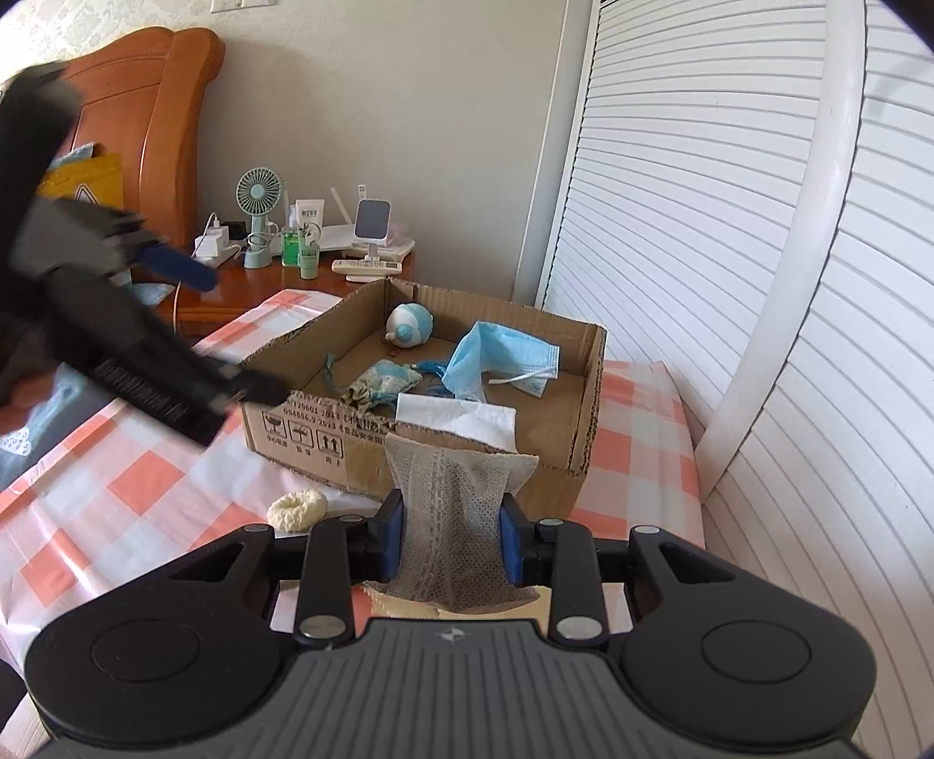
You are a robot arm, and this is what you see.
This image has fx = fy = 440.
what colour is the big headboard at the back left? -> Orange-brown
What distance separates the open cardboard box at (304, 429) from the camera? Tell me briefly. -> Depth: 28.7 cm.
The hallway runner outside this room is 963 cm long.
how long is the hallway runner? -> The hallway runner is 963 cm long.
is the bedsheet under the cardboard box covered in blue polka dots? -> No, the sheet has a pink and white check pattern.
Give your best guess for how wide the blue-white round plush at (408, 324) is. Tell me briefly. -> 4.9 cm or so.
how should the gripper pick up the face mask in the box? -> Pinch a fold of the fabric gently and lift straight up, without tugging on the ear loops.
